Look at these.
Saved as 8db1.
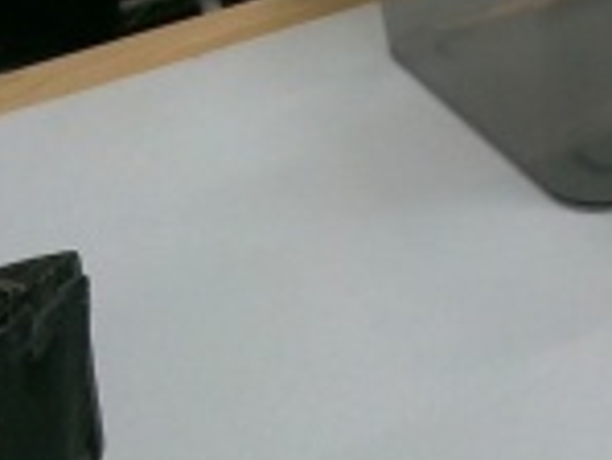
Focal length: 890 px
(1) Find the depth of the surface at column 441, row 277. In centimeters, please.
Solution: The surface at column 441, row 277 sits about 26.9 centimeters away.
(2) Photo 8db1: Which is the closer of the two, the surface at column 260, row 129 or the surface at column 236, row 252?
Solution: The surface at column 236, row 252 is closest.
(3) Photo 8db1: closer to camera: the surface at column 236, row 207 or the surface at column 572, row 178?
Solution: I'd say the surface at column 572, row 178.
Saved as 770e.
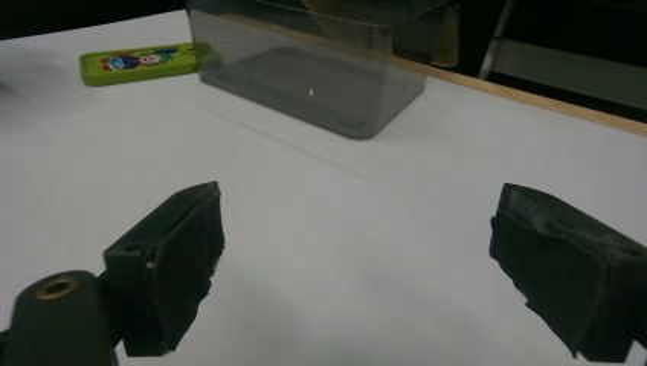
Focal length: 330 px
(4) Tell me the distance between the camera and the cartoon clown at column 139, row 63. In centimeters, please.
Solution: About 38.4 centimeters from the camera.
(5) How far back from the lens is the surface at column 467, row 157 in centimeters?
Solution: 28.9 centimeters, roughly.
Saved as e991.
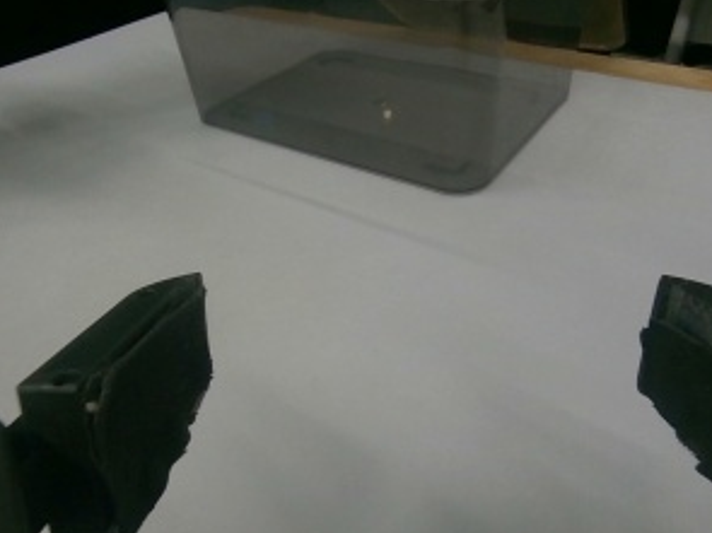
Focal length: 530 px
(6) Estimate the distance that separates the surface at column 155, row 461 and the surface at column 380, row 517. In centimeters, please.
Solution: It comes to 10.3 centimeters.
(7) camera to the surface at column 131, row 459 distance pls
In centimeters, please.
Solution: 6.8 centimeters from the camera.
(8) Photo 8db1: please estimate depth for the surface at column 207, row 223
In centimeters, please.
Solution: Roughly 31.9 centimeters.
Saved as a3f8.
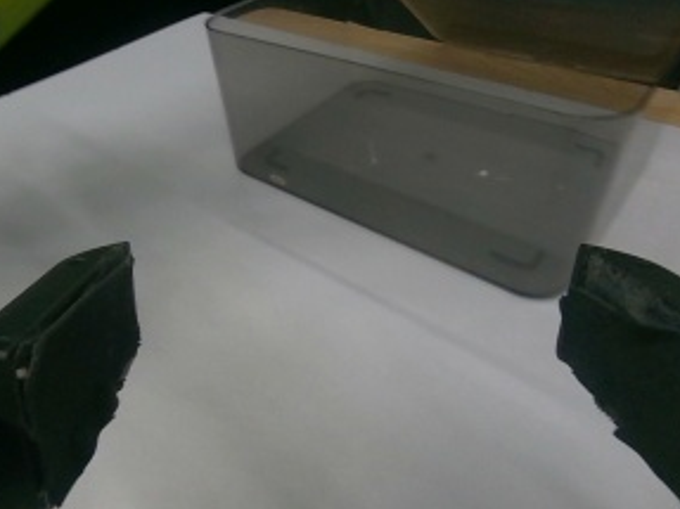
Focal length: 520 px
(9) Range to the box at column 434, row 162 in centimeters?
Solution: I'd estimate 24.1 centimeters.
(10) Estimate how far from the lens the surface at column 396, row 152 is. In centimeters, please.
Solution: The camera is 25.1 centimeters from the surface at column 396, row 152.
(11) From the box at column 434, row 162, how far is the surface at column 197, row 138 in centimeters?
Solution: roughly 21.6 centimeters
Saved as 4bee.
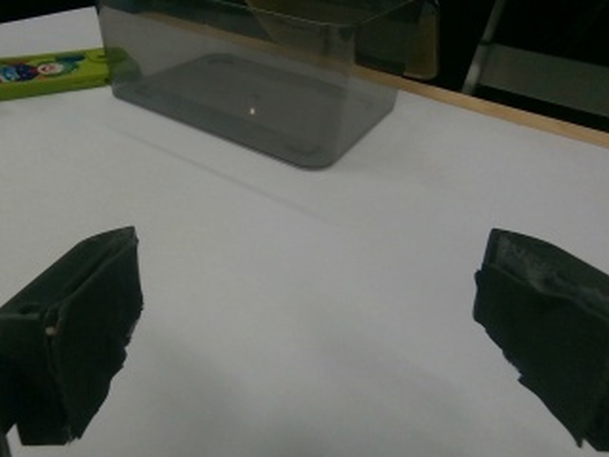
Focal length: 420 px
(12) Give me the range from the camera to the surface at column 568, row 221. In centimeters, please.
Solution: Its depth is about 28.6 centimeters.
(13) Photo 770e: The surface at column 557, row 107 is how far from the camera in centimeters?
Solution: 37.8 centimeters from the camera.
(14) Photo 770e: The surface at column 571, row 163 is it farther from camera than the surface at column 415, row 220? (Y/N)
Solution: Y
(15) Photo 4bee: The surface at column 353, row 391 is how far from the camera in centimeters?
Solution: It's 17.3 centimeters away.
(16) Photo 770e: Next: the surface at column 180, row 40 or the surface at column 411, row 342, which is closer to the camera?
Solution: The surface at column 411, row 342, by the look of it.
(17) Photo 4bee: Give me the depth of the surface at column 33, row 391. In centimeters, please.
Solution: The surface at column 33, row 391 sits about 6.0 centimeters away.
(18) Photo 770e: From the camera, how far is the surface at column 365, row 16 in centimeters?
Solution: That's 40.5 centimeters.
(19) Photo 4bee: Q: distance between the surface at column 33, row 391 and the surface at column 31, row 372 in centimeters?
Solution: It's about 0.3 centimeters.
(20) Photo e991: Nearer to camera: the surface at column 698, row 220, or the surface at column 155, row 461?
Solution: Closer: the surface at column 155, row 461
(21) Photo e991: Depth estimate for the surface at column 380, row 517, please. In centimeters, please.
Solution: Maybe 15.7 centimeters.
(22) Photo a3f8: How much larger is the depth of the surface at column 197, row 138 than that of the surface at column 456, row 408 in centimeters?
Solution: 16.9 centimeters behind.
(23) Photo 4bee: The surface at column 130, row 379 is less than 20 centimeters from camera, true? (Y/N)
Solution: Y
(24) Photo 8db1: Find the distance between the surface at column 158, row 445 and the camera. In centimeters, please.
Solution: That's 24.2 centimeters.
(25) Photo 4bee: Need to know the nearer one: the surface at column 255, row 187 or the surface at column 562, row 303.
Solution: The surface at column 562, row 303, by the look of it.
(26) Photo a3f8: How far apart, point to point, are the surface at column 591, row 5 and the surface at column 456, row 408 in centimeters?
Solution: Around 25.8 centimeters.
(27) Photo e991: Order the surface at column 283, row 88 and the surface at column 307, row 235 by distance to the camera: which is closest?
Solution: The surface at column 307, row 235 is the nearer one.
